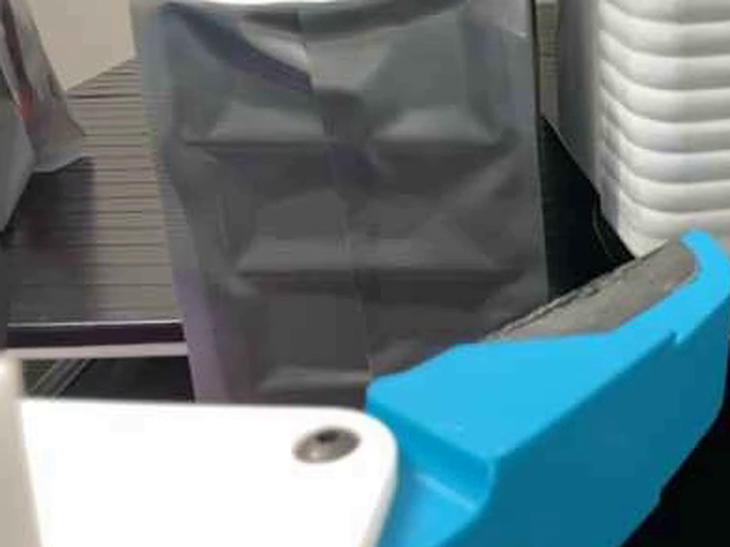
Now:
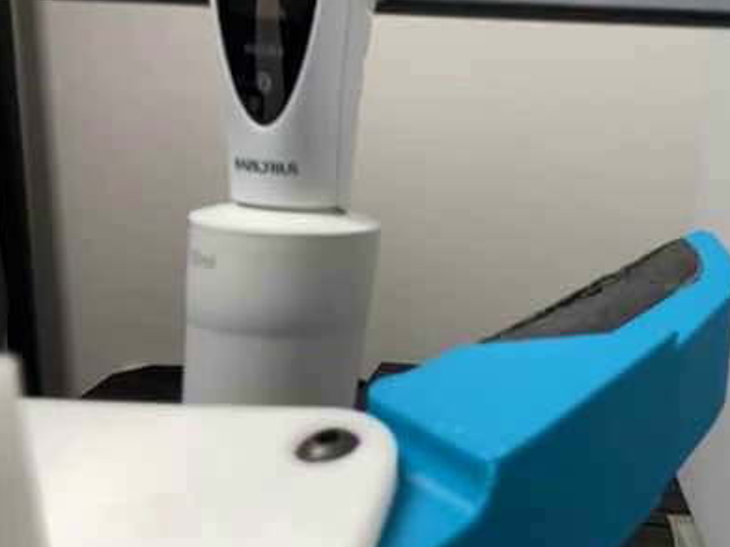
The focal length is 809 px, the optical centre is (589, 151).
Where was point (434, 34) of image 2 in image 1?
out of view
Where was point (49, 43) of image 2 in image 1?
out of view
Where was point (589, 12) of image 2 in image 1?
out of view
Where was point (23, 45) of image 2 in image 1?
out of view
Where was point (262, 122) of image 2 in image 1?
out of view
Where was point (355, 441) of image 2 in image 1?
on the gripper
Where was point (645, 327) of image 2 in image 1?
on the gripper
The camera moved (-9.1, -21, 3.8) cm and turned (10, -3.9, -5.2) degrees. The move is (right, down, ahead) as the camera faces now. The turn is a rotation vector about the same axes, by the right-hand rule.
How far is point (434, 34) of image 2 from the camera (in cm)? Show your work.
In image 1: out of view, so can't triangulate
Depth by eye ≈ 79.1 cm
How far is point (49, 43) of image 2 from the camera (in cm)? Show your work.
In image 1: out of view, so can't triangulate
Depth by eye ≈ 89.1 cm
